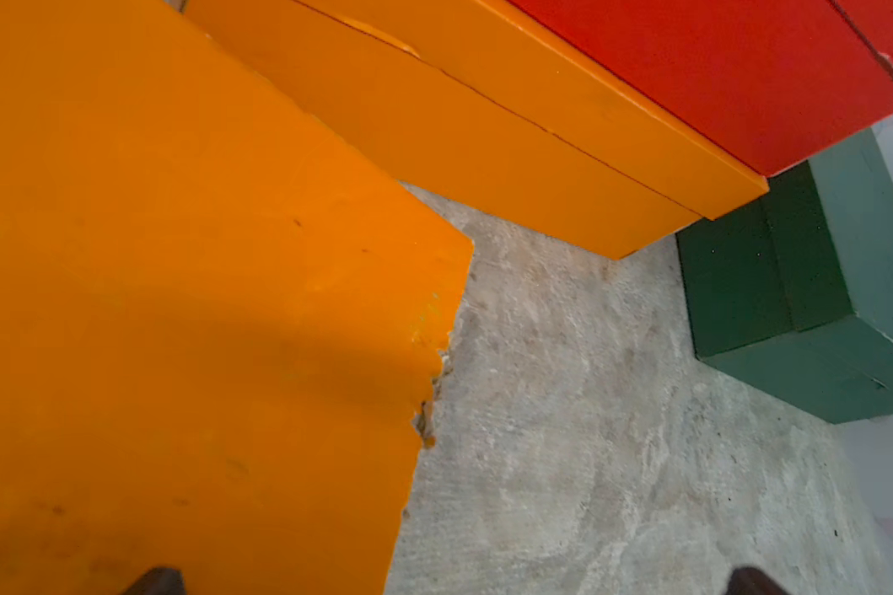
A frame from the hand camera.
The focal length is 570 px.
If the robot was trying to centre the green shoebox located at (814, 310), did its aim overshoot to the left? Yes
To measure how far the green shoebox located at (814, 310) is from the gripper, holding the tape's zero end at the gripper, which way would the tape run as seen from the camera, left or right? Right
If a waterline drawn on the image rose steadily from its bottom edge, which of the orange shoebox located at (398, 50) or the green shoebox located at (814, 310) would it reach last? The orange shoebox
